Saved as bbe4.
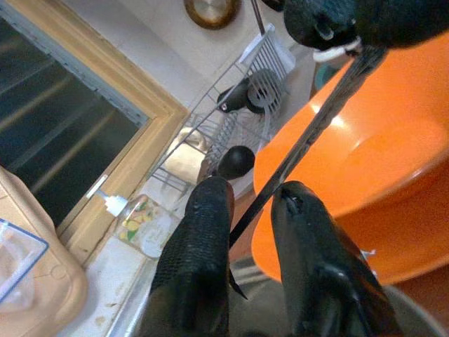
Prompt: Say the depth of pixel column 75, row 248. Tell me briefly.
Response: 46cm from the camera.

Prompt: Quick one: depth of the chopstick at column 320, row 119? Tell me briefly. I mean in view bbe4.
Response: Depth: 8cm.

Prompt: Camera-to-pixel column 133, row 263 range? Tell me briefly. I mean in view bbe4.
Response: Around 49cm.

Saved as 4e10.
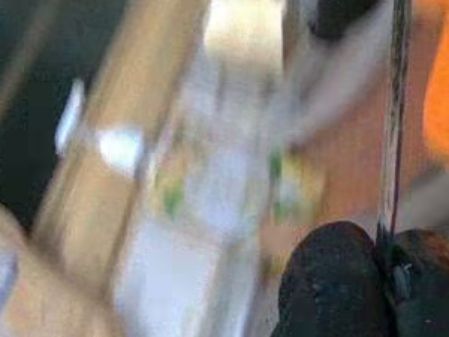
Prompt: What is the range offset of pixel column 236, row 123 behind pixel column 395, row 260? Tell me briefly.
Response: Something like 50cm.

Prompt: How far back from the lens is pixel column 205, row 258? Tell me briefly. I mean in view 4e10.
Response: 52cm from the camera.

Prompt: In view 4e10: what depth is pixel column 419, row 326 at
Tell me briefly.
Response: That's 7cm.

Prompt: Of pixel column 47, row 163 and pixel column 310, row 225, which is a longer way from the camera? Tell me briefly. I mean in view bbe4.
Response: Pixel column 47, row 163, by depth.

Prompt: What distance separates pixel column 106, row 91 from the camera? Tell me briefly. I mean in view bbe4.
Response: Somewhere near 70cm.

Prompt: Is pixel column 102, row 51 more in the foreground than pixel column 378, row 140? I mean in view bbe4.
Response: No.

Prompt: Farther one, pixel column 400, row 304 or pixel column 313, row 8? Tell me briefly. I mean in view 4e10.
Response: It's pixel column 313, row 8.

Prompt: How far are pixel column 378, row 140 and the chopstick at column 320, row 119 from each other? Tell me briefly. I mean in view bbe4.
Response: That's roughly 20cm.

